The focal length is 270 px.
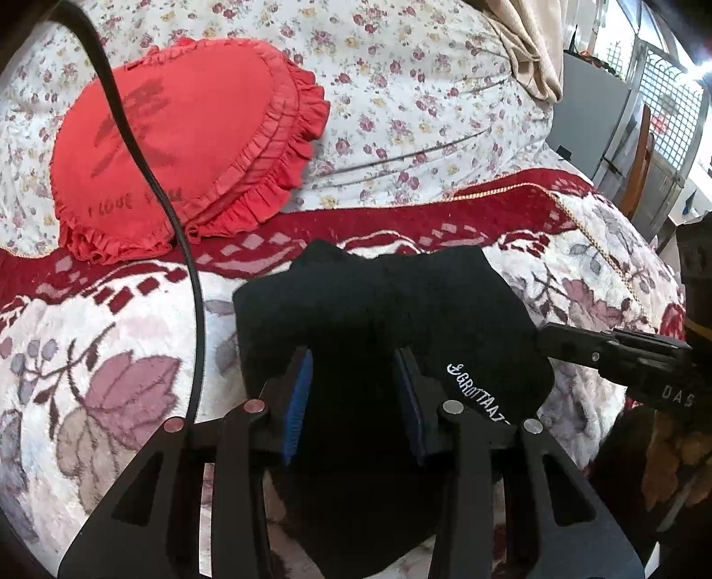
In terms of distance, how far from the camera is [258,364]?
14.8 centimetres

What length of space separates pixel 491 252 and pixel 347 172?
0.255 meters

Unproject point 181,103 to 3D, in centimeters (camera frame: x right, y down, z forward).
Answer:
(-19.4, -21.3, 21.2)

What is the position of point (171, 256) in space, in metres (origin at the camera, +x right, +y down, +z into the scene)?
(-0.194, -0.038, 0.246)

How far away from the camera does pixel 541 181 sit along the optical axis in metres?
0.440

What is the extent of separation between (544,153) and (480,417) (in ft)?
2.876

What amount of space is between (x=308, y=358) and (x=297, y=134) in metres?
0.308

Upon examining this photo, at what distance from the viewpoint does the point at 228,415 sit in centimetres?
7.1

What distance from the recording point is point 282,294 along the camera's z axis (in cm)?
18.3

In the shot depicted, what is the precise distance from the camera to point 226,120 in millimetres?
243

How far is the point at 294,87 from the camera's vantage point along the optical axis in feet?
0.929

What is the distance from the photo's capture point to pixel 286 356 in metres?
0.150

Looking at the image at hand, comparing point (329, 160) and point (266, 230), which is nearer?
point (266, 230)

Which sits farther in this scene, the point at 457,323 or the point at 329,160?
the point at 329,160

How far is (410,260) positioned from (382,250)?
0.108 meters

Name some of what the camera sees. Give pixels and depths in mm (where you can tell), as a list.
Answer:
- black pants [387,312]: 162 mm
- flowered quilt [401,89]: 427 mm
- red heart-shaped frilled cushion [187,147]: 230 mm
- black cable [178,223]

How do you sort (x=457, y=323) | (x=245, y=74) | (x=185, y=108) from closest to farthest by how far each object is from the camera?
(x=457, y=323) < (x=185, y=108) < (x=245, y=74)

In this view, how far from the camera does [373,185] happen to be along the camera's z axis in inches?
17.54
